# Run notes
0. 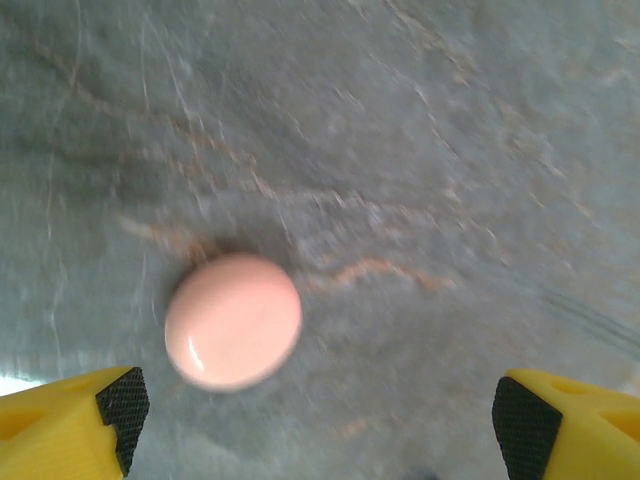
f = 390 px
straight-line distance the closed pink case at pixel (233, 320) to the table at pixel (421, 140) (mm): 109
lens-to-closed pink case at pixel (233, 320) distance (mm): 131
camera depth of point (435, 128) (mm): 172
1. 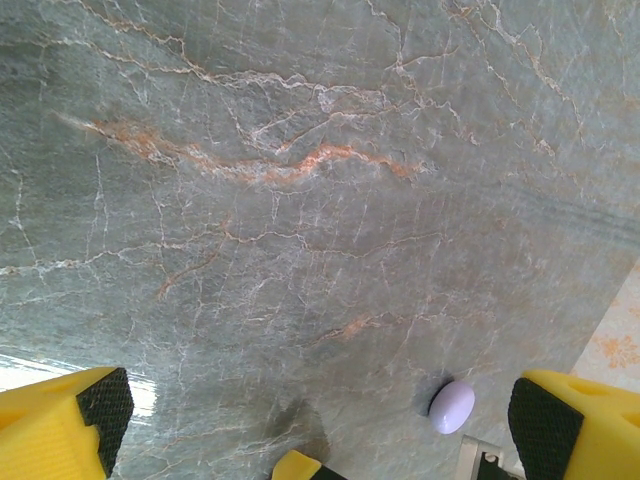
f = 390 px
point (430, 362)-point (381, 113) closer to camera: point (381, 113)
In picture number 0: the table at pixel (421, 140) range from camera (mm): 171
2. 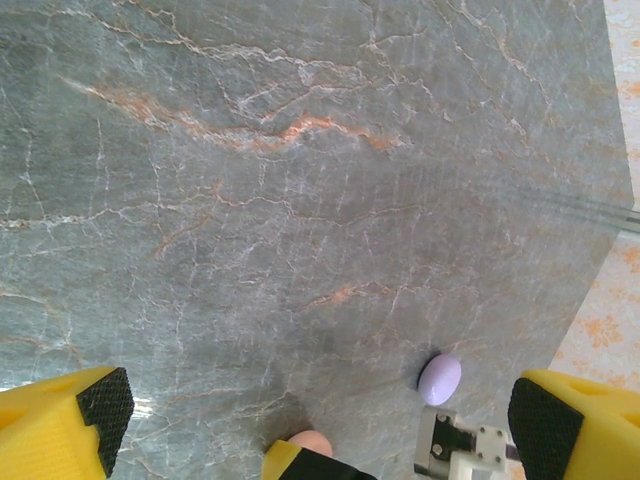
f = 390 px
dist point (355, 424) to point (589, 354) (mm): 557
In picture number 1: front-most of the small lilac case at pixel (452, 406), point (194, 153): point (194, 153)
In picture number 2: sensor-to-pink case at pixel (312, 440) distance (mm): 278
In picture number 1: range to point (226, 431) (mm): 212
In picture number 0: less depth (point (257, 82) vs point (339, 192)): point (257, 82)
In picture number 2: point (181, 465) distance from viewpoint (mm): 222
